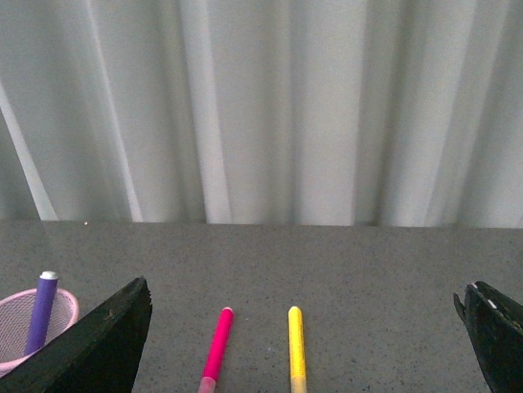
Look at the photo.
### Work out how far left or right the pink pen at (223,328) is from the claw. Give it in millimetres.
left 61

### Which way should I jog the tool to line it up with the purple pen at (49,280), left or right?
left

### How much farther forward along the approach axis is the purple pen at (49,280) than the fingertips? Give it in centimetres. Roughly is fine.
20

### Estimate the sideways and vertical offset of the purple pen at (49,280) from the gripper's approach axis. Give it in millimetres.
left 215 and down 168

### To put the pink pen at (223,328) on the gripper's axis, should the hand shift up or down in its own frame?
down

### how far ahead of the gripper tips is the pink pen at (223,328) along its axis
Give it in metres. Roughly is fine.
0.23

